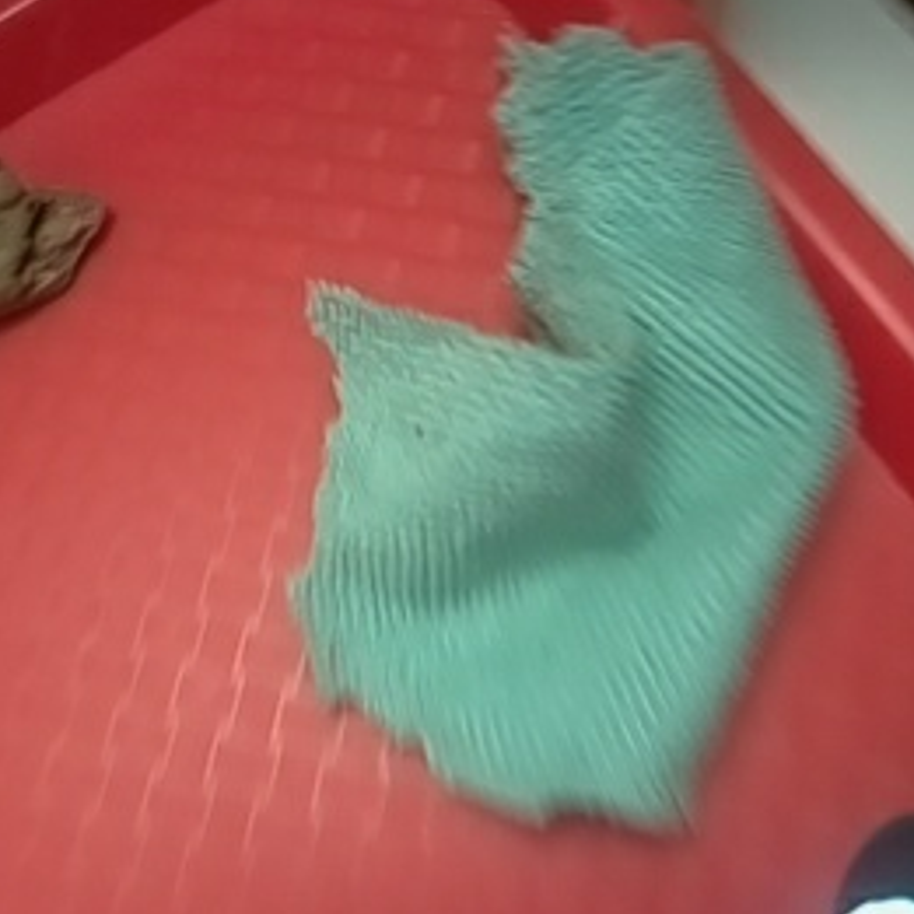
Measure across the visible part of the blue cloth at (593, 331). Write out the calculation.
Actual size ≈ 11.1 cm
Edges: (417, 744), (709, 61)
Apparent size = √((709 - 417)² + (744 - 61)²) = 743 px
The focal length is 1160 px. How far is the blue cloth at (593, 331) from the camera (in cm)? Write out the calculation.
Distance from the camera = focal length × actual size / apparent size = 1160 × 11.1 / 743 = 17.3 cm
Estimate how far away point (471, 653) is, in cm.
16.8
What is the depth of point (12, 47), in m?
0.21
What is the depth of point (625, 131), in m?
0.17
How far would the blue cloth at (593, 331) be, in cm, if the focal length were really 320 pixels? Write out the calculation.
Distance from the camera = focal length × actual size / apparent size = 320 × 11.1 / 743 = 4.8 cm
